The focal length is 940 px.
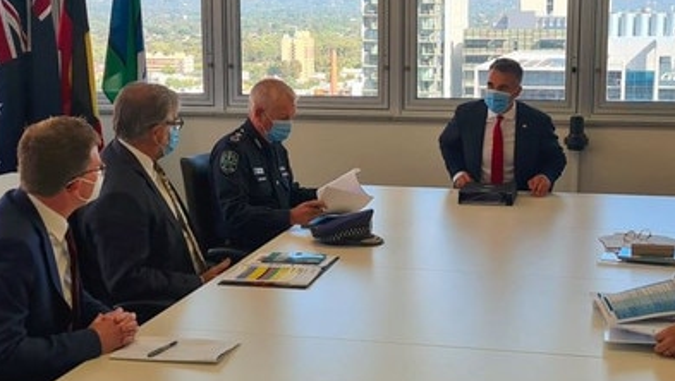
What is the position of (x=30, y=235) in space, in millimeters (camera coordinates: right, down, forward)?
(-697, 103, 2144)

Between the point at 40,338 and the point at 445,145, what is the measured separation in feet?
9.20

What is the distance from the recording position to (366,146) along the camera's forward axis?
6086 mm

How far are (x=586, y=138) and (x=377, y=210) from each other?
7.47 ft

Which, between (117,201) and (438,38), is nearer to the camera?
(117,201)

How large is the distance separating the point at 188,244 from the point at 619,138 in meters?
3.47

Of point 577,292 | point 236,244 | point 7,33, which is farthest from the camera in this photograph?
point 7,33

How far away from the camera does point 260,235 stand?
11.8ft

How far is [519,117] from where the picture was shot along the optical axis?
4.46 metres

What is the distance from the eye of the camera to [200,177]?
3.91m

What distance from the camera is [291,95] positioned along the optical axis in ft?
12.3

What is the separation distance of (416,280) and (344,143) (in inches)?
133

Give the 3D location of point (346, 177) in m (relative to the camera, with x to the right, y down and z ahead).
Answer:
(0.03, -0.05, 3.60)

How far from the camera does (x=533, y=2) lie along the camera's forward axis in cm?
581

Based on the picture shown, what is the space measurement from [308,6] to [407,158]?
1224 millimetres

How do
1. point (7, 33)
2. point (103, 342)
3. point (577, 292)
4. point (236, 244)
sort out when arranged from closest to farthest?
point (103, 342), point (577, 292), point (236, 244), point (7, 33)

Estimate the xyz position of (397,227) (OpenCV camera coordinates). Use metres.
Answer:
(0.23, 0.14, 3.53)

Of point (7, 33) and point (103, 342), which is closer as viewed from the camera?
point (103, 342)

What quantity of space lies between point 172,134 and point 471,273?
3.44ft

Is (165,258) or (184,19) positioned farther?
(184,19)

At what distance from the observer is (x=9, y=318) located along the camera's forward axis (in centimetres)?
207

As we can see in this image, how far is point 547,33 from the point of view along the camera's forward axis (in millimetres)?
5839

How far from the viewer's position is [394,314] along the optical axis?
2.45 metres
